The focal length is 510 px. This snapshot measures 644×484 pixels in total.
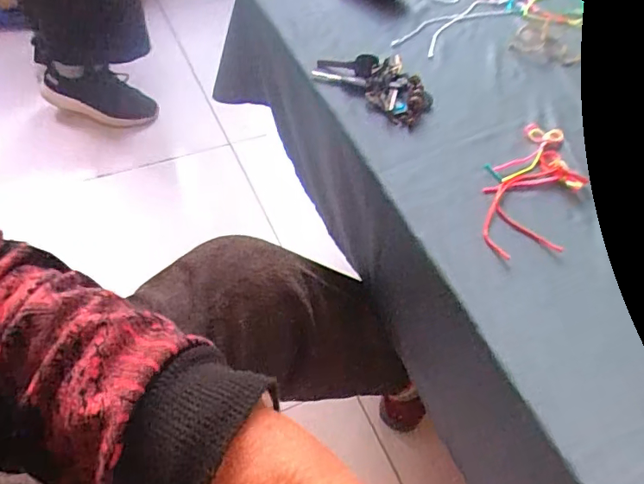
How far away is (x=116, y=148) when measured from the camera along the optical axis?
1.215 meters

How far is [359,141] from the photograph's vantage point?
57.6cm

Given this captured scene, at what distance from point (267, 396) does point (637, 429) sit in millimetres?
306

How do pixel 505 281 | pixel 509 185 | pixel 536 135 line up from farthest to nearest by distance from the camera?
pixel 536 135
pixel 509 185
pixel 505 281

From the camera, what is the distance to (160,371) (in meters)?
0.220

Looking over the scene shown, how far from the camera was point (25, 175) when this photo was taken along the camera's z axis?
145.7cm

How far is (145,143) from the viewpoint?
1183 mm

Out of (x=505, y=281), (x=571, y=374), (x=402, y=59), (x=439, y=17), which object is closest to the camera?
(x=571, y=374)

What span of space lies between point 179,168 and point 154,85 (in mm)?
237

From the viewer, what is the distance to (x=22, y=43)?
4.314 ft

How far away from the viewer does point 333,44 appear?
2.343ft

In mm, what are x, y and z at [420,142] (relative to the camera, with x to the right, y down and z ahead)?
(109, -110, 564)

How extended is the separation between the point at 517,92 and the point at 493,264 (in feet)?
0.952

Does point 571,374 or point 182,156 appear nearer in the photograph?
point 571,374

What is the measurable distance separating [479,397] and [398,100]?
0.336 meters

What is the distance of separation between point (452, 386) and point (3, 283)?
0.378 meters

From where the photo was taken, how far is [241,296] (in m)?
0.449

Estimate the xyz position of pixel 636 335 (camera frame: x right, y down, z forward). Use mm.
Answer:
(263, 78, 428)

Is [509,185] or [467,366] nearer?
[467,366]

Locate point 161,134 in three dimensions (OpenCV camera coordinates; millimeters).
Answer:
(-372, -249, 1189)

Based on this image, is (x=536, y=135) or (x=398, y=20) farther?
(x=398, y=20)

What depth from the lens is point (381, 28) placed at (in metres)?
0.756

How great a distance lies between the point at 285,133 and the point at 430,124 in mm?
286
